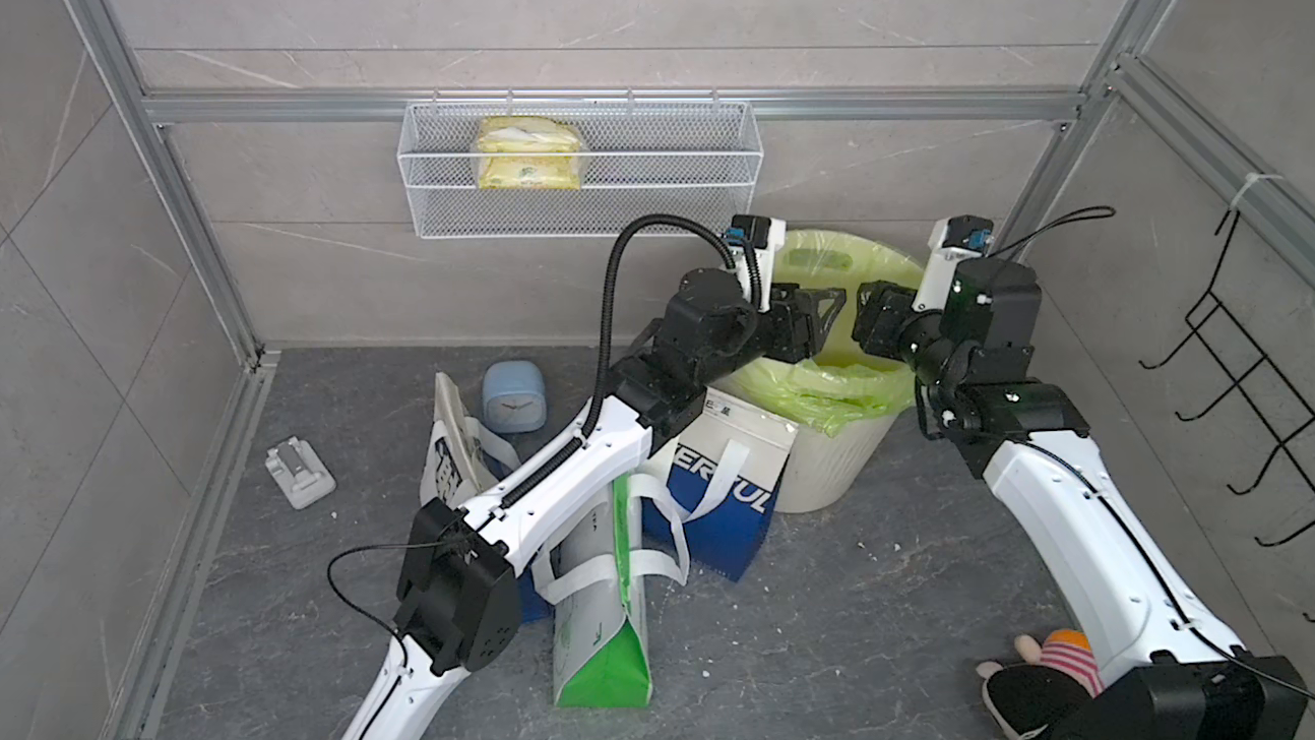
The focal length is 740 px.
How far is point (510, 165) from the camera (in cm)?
87.9
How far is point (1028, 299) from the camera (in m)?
0.571
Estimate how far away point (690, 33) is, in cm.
88.1
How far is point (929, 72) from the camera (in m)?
0.923
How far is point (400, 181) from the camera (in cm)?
89.0
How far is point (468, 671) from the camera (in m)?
0.595
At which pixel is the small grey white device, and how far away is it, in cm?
(295, 467), 105.8 cm
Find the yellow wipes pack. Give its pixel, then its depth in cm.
(516, 155), 88.6 cm
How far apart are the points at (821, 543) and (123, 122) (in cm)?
105.2
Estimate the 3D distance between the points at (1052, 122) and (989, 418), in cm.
62.8
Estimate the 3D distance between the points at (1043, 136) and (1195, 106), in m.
0.195
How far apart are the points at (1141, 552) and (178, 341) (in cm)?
111.5
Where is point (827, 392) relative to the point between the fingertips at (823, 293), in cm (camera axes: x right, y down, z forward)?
0.4, 10.7, 0.0
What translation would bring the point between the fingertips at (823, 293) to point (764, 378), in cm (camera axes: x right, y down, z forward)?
-5.4, 9.0, 3.6
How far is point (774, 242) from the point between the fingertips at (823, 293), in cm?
11.4
